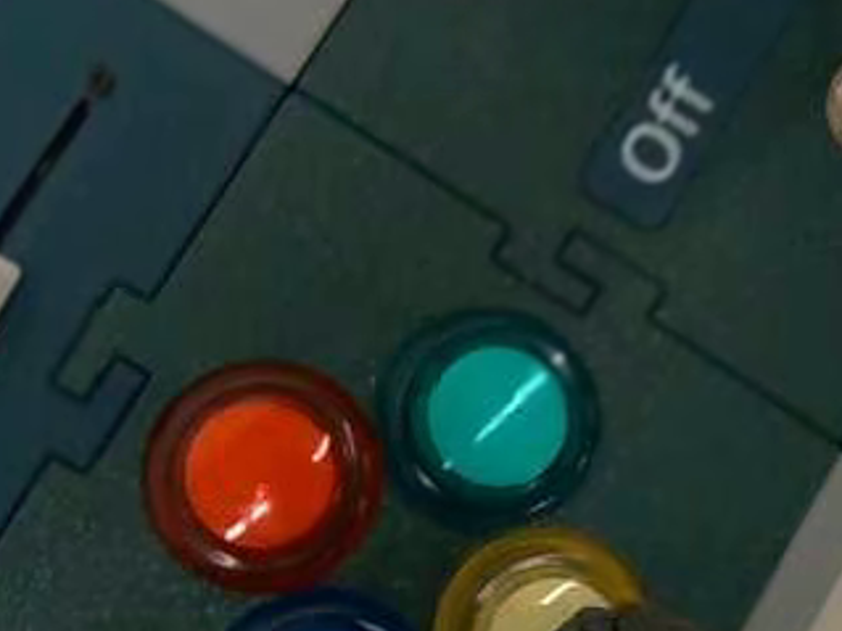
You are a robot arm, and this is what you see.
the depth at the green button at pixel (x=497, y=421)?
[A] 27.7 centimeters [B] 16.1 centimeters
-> [B]
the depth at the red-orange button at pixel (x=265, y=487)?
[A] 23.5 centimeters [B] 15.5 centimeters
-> [B]
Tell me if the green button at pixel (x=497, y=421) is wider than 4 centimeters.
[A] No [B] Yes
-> [A]
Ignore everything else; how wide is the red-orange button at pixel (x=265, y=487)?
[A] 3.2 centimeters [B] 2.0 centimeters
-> [A]
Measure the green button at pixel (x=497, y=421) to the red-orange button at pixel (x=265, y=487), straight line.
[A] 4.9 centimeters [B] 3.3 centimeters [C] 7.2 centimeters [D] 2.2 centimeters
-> [B]
